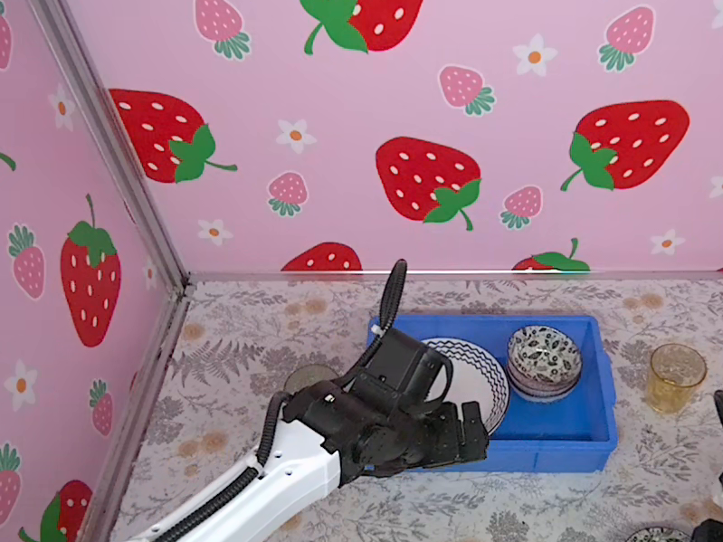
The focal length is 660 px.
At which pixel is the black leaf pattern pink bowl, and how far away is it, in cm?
(545, 363), 105.3 cm
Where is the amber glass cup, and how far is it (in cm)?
(677, 362), 100.1 cm
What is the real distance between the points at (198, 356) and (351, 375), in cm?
60.0
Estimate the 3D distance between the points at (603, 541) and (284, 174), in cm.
77.1
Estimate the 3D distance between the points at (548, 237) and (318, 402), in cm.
74.9
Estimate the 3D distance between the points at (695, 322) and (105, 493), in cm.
101.4
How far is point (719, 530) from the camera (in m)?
0.74
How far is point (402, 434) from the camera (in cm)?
65.1
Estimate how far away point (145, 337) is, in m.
1.20
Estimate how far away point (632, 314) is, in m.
1.19
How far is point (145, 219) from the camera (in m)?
1.14
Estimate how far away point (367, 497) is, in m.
0.96
